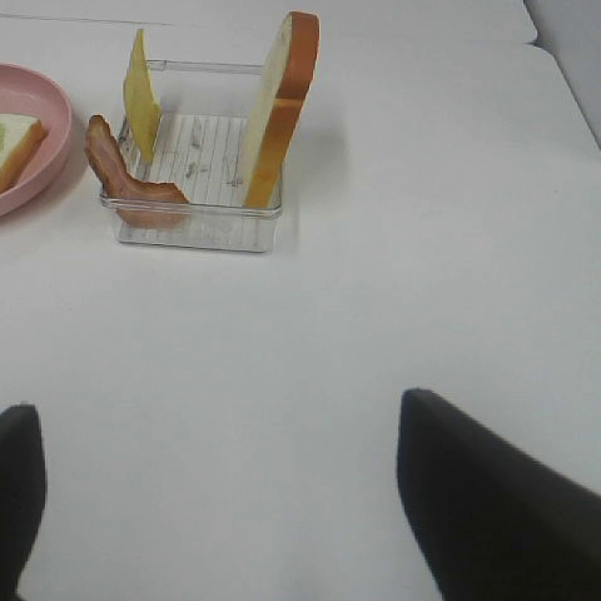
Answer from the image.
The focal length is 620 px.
- Q: lateral offset of the bread at pixel column 288, row 71 from the end effector's fingertips. (Unit: cm)
- Close to 5.8cm to the right.
- In gripper-forward terms, how far away is the bread at pixel column 288, row 71 from the tips? (Unit: cm)
- Close to 33.2cm.
